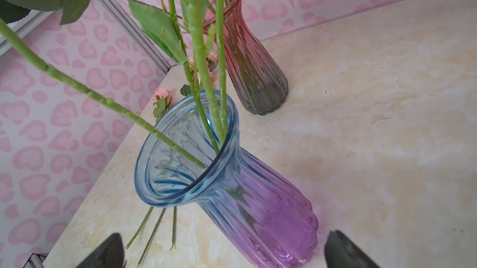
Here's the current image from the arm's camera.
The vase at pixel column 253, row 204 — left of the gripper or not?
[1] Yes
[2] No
[2]
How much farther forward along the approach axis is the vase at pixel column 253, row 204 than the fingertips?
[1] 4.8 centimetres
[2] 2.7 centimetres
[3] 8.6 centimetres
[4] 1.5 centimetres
[3]
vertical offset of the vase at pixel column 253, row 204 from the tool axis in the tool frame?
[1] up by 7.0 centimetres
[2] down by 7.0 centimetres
[2]
